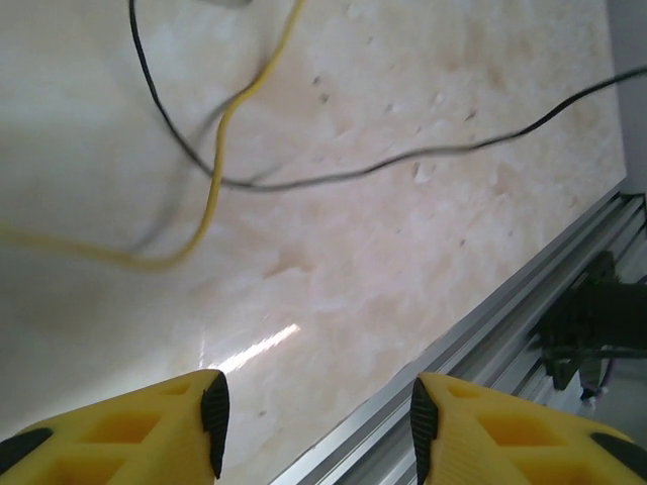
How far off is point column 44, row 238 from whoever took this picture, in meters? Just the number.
0.120
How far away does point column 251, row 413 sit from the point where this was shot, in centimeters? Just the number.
16.3
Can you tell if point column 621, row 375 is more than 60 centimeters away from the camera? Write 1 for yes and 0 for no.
0
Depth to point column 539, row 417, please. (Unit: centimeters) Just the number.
7.0
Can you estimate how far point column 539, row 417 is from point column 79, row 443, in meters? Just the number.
0.077
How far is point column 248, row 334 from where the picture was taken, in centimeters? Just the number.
16.3
